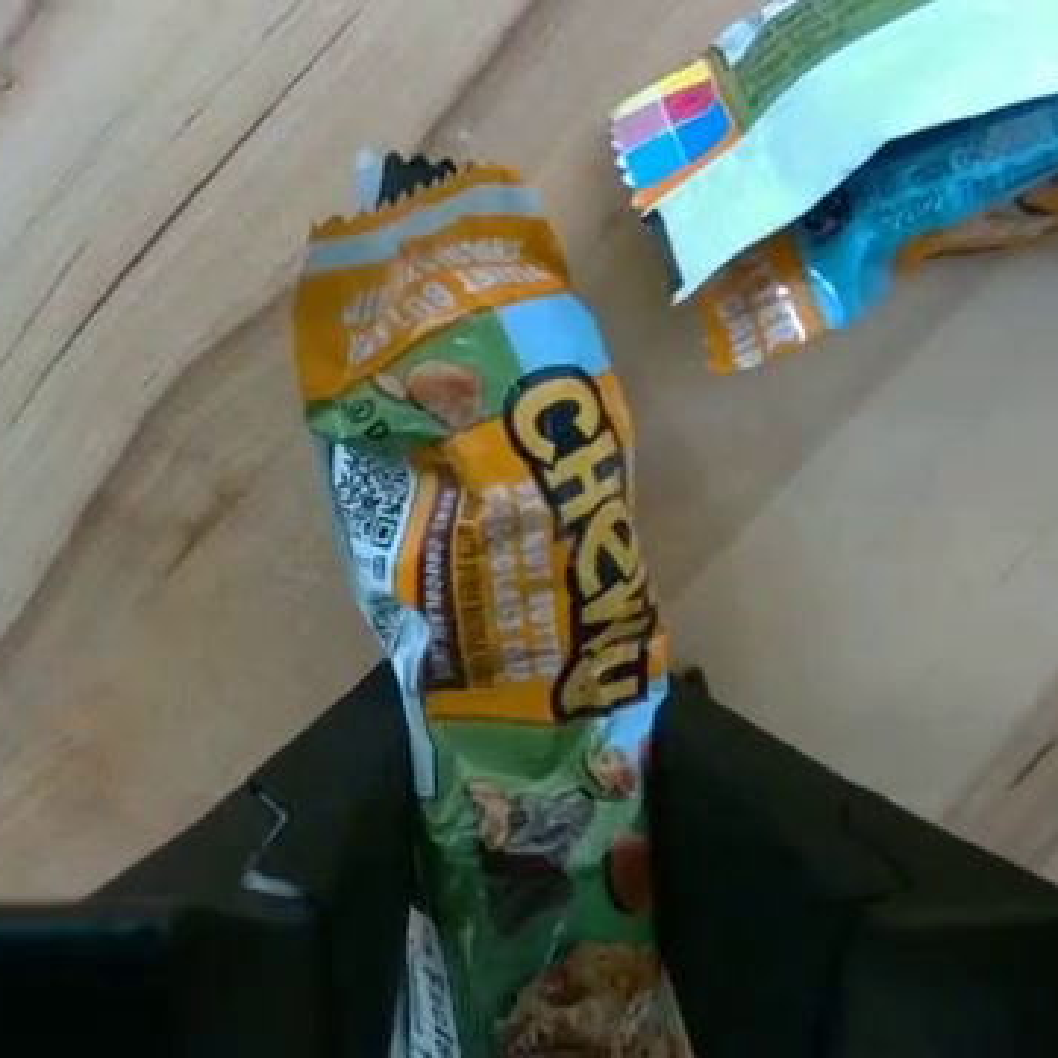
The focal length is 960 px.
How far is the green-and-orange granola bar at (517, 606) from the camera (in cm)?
8.3
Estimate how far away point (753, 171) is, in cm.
7.6
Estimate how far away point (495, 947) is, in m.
0.085
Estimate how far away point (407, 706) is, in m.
0.086
